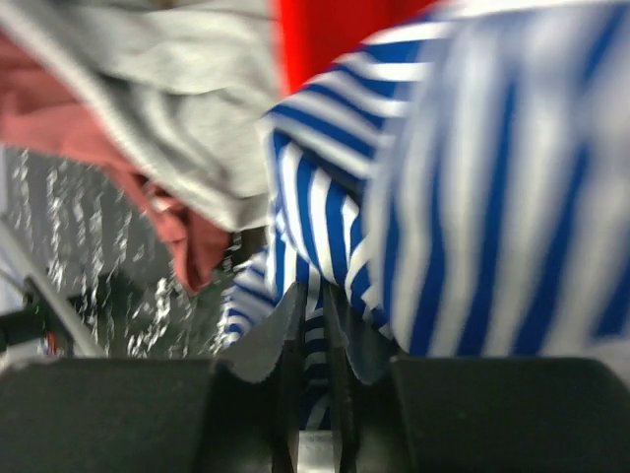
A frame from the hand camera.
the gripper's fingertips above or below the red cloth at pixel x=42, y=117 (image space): Below.
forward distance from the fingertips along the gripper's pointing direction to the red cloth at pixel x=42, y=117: 19.5 cm.
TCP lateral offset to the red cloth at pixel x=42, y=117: Left by 22.2 cm.
